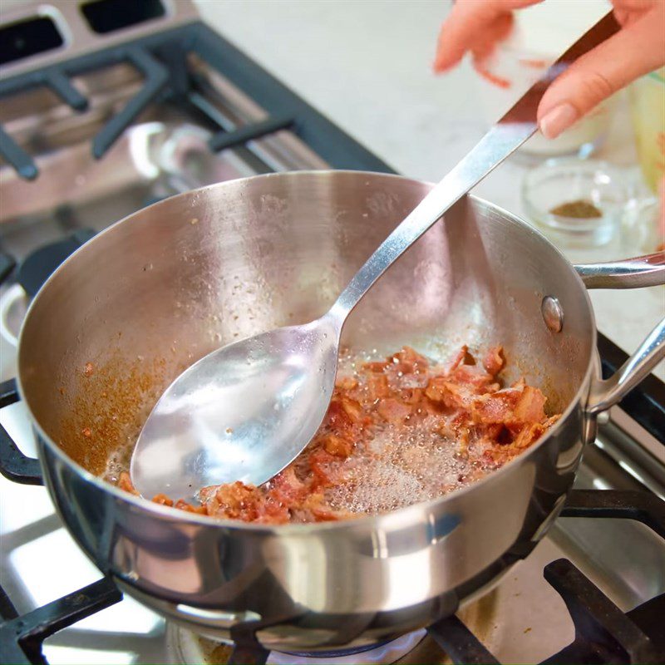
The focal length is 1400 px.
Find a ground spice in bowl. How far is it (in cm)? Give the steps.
Position in the image: (577, 210)
Edges: (550, 209), (602, 212)
Size in pixels = sqrt((602 - 550)**2 + (212 - 209)**2) = 52 px
Physical size ~ 3.0 cm
Distance from the camera = focal length * physical size / size in pixels = 1400 * 3.0 / 52 = 80.8 cm
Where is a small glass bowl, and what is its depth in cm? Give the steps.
Position in the image: (578, 192)
Edges: (522, 189), (623, 211)
Size in pixels = sqrt((623 - 522)**2 + (211 - 189)**2) = 103 px
Physical size ~ 6.3 cm
Distance from the camera = focal length * physical size / size in pixels = 1400 * 6.3 / 103 = 85.6 cm
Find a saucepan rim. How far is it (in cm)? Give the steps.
Position in the image: (307, 526)
Edges: (29, 414), (594, 364)
Size in pixels = sqrt((594 - 29)**2 + (414 - 364)**2) = 567 px
Physical size ~ 21.2 cm
Distance from the camera = focal length * physical size / size in pixels = 1400 * 21.2 / 567 = 52.3 cm
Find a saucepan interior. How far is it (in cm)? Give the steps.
Position in the image: (281, 283)
Edges: (23, 329), (564, 263)
Size in pixels = sqrt((564 - 23)**2 + (329 - 263)**2) = 545 px
Physical size ~ 28.0 cm
Distance from the camera = focal length * physical size / size in pixels = 1400 * 28.0 / 545 = 71.9 cm
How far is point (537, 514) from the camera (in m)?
0.563
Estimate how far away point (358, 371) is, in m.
0.750
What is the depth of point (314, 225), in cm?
74.0
